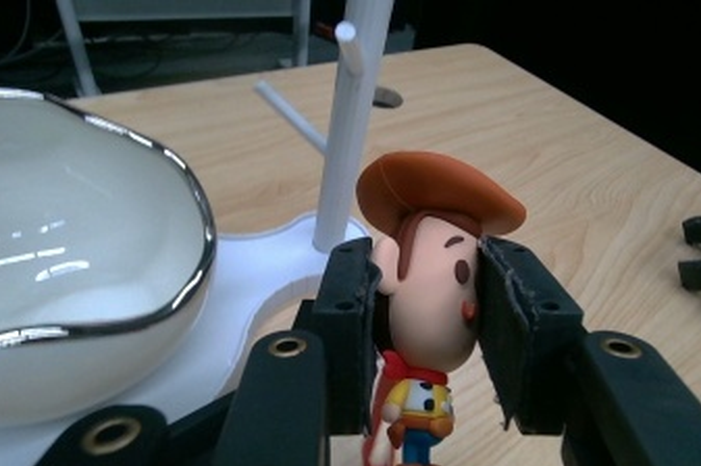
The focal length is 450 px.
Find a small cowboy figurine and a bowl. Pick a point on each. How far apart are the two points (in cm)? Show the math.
Small cowboy figurine: at (433, 202), depth ≈ 11.0 cm
Bowl: at (78, 221), depth ≈ 22.3 cm
Difference across the image ≈ 16.4 cm
Depth difference = 22.3 - 11.0 = 11.3 cm
Straight-line distance = √(difference across the image² + depth difference²) = √(16.4² + 11.3²) = 19.9 cm
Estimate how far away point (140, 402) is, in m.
0.204
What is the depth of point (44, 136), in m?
0.205
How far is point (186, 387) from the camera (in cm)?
21.3
